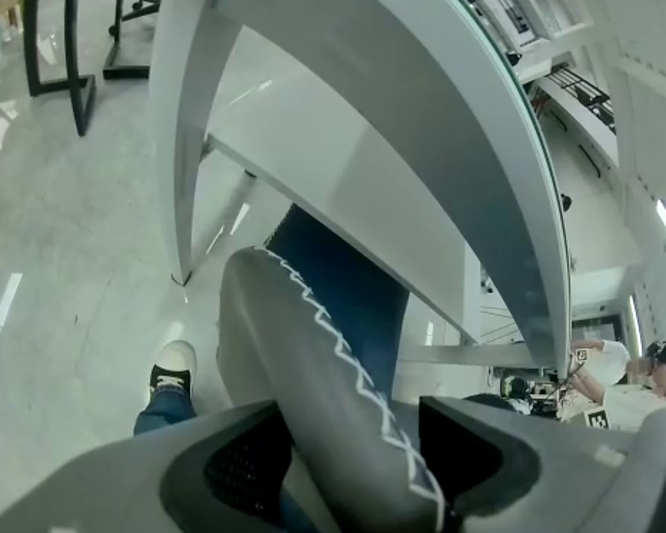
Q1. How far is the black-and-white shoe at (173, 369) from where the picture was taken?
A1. It's 0.500 m away.

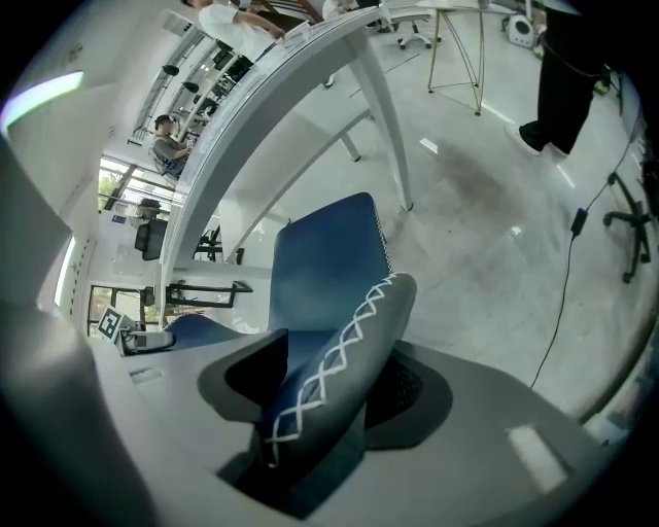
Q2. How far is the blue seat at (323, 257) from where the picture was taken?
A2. It's 0.340 m away.

